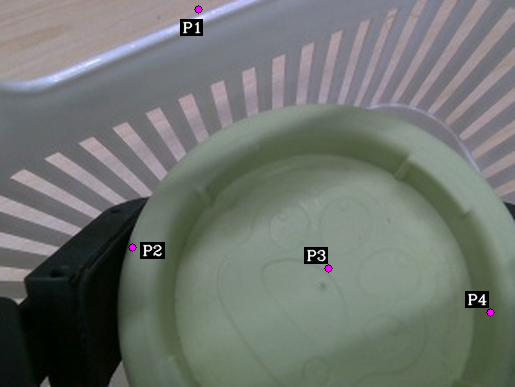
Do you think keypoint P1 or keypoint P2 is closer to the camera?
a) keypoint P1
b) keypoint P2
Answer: b)
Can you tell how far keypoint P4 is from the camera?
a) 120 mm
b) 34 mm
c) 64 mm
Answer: c)
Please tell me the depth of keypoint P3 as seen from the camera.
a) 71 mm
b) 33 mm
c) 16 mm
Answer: a)
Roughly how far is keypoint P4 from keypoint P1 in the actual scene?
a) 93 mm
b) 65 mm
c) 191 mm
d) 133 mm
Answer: c)
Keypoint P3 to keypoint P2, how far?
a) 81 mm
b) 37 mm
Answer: b)
